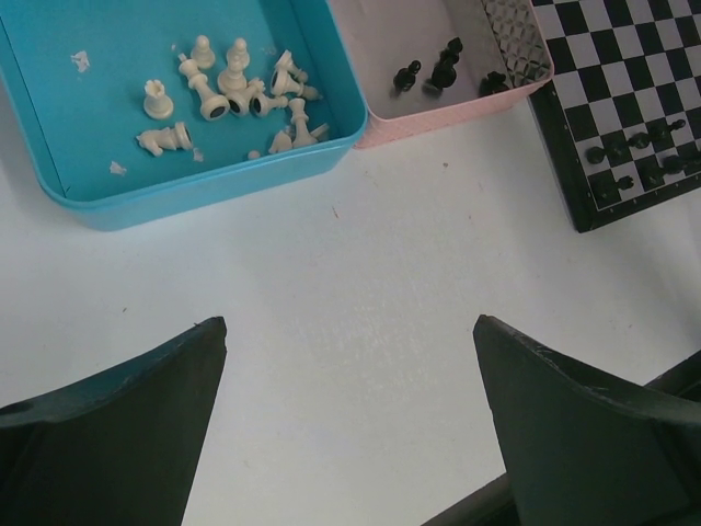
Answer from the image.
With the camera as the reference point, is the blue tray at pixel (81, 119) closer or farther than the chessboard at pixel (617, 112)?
closer
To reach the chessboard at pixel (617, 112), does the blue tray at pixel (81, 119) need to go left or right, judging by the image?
right
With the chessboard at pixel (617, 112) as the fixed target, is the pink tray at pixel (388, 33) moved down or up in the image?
down
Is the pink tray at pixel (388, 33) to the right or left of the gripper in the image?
right
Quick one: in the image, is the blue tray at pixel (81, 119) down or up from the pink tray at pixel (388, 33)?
down
